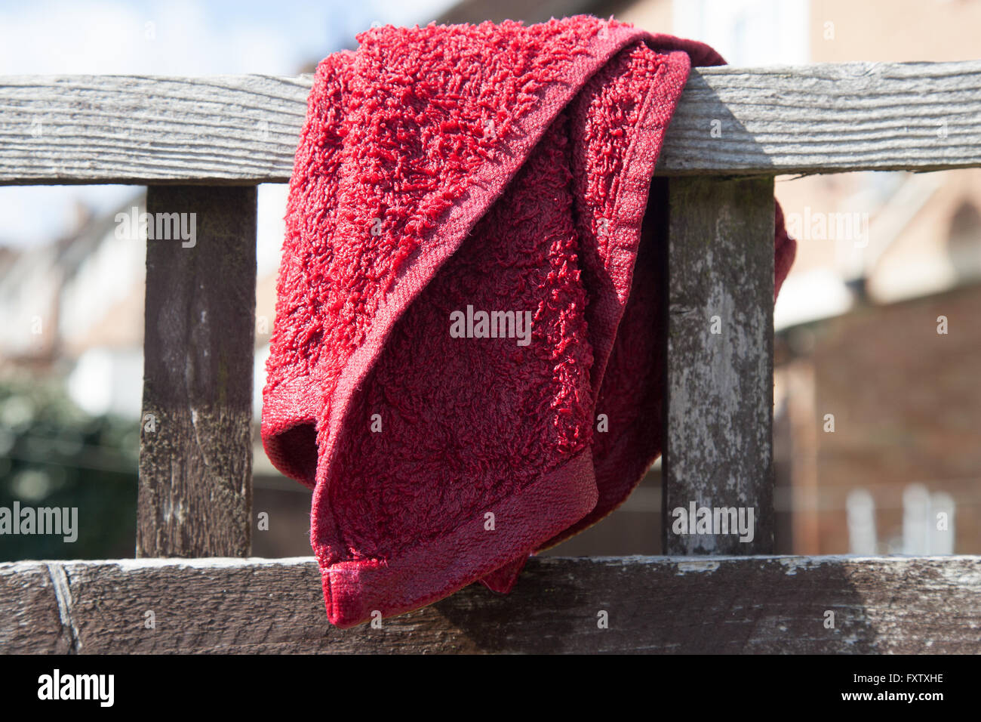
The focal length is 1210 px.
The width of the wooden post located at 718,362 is 5 centimeters.
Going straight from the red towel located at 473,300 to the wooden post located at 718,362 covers 12 centimeters.
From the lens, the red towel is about 51 centimeters away.
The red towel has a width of 25 centimeters.
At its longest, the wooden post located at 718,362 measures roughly 17 centimeters.
